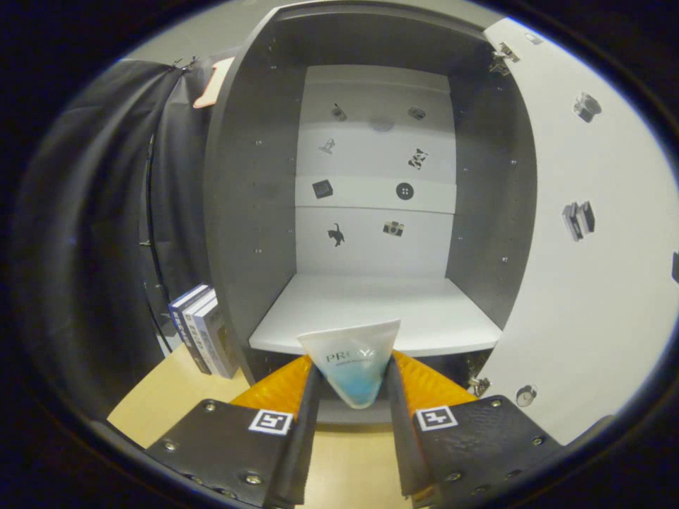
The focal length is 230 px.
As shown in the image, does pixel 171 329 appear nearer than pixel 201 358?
No

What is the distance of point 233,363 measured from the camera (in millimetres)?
523

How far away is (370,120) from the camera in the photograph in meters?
0.431

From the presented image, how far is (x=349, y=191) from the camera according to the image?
468 mm

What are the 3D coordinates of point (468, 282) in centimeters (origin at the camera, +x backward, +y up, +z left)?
(-38.5, -5.9, -24.2)

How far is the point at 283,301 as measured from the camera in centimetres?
36.2

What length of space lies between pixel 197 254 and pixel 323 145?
0.558 metres

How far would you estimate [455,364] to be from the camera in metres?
0.390

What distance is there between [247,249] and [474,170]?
0.412m

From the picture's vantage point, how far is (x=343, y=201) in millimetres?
473

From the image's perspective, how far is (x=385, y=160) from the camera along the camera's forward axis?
17.72 inches

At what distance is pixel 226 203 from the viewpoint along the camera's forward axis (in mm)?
210

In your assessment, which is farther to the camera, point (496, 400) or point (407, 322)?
point (407, 322)

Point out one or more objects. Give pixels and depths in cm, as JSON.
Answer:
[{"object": "shelf", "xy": [378, 311], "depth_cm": 34.1}, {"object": "tube", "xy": [354, 360], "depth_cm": 11.4}]

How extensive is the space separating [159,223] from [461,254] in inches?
35.64

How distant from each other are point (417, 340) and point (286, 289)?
252mm

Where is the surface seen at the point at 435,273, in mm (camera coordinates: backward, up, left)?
(-494, -48, -217)

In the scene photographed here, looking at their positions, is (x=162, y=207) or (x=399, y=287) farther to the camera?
(x=162, y=207)
